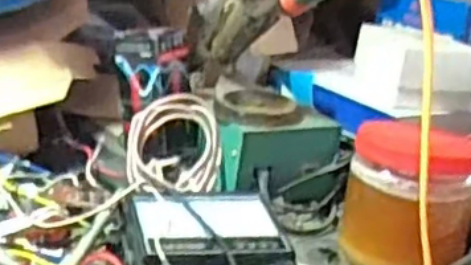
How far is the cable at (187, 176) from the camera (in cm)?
71.3
